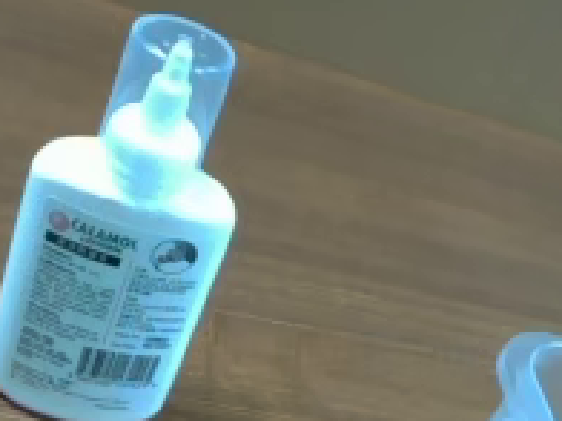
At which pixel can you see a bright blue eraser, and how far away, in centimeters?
No bright blue eraser in view
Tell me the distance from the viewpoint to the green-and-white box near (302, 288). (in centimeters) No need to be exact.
No green-and-white box visible
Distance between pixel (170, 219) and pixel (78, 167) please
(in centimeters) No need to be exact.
3
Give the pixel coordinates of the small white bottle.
(101, 267)
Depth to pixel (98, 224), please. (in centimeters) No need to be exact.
27
